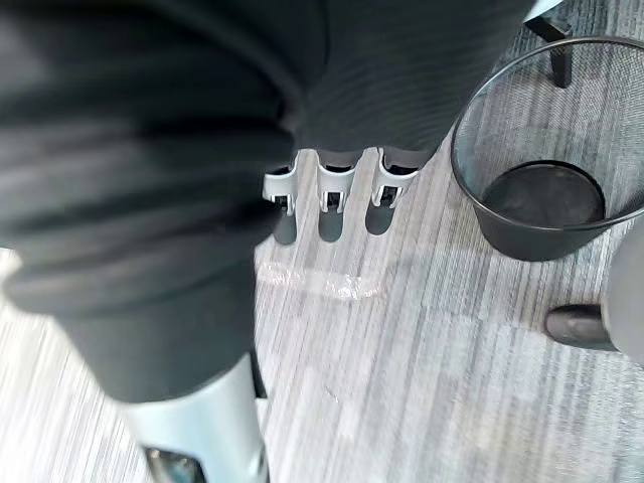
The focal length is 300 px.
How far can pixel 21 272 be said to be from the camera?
0.046m

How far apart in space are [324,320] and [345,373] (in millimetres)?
120

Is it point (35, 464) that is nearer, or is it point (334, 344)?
point (334, 344)

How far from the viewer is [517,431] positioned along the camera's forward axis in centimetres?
48.9

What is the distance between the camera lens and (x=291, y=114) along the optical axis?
0.198ft

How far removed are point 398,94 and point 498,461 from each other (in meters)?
0.637

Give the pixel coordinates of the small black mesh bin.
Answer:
[543,196]

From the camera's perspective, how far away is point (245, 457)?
6.8 centimetres

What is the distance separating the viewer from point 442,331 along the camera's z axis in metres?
0.567

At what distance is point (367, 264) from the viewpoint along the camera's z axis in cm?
65.8

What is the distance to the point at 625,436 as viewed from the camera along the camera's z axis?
0.424 metres

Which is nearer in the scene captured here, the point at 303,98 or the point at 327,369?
the point at 303,98

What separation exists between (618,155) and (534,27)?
25.4cm

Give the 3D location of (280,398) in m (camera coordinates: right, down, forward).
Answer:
(-0.076, 0.341, 0.710)

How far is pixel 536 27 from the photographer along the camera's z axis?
19.85 inches

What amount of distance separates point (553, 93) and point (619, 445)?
57.6 cm

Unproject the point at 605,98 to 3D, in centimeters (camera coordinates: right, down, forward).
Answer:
(48.9, -25.8, 50.0)
